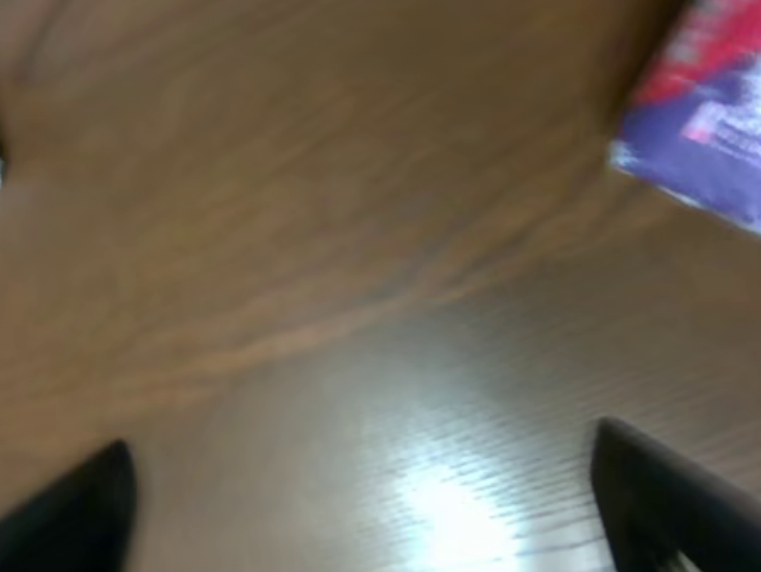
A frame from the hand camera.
For alignment with the snack bag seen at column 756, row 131, is a left correction of the hand required? Answer: No.
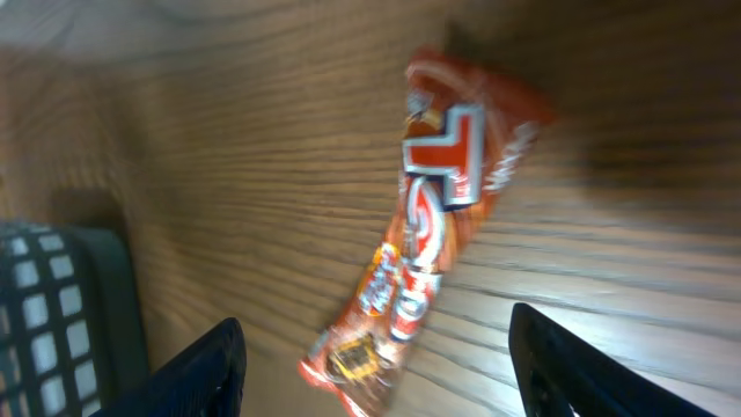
For alignment with the snack bag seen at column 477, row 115, is a left correction of the hand required? Answer: No.
